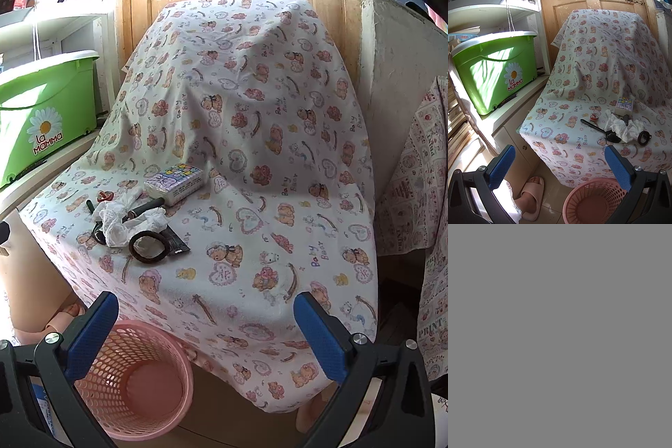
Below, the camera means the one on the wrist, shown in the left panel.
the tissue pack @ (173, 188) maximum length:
84 mm.
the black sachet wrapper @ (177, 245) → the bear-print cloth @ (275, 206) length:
144 mm.
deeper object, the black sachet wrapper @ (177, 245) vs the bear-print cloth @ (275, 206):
The bear-print cloth.
